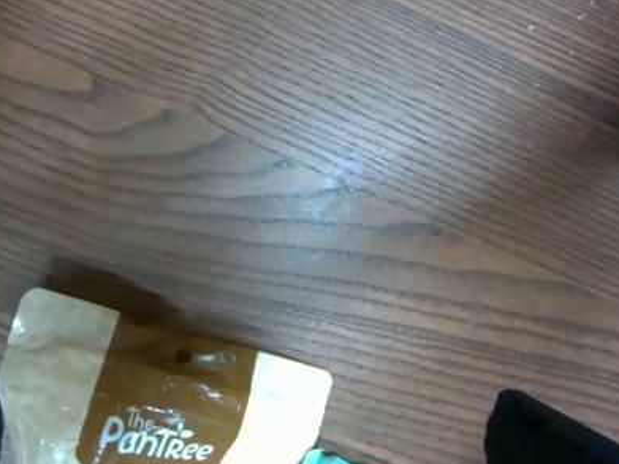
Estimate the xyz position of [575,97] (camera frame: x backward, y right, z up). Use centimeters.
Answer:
(-27.8, 13.3, 6.8)

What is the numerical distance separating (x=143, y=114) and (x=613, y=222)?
0.810 ft

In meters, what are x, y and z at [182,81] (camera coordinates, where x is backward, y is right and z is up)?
(-0.239, -0.060, 0.072)

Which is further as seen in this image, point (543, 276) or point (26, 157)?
point (543, 276)

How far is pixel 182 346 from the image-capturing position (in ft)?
0.771

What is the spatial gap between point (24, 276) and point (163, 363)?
8.1cm

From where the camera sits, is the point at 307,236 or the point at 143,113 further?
the point at 307,236

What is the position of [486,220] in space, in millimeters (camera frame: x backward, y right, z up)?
(-276, 89, 6)

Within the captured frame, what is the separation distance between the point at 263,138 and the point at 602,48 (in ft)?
0.581

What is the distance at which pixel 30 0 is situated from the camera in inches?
8.70

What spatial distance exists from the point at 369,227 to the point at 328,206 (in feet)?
0.077

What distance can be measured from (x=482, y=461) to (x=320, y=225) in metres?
0.157

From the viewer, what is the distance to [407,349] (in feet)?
0.904

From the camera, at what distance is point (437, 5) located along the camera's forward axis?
25.9 cm

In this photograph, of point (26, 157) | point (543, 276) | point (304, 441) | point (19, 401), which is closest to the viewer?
point (19, 401)

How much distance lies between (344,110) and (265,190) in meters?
0.055

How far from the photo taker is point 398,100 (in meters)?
0.261

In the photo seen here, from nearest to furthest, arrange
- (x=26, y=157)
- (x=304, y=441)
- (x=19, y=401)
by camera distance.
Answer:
(x=19, y=401) → (x=26, y=157) → (x=304, y=441)

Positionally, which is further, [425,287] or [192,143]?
[425,287]

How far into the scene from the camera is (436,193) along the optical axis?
27.0cm

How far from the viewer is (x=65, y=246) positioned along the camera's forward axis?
0.235 metres

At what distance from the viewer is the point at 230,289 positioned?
0.254m

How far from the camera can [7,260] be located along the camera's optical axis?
0.230 meters
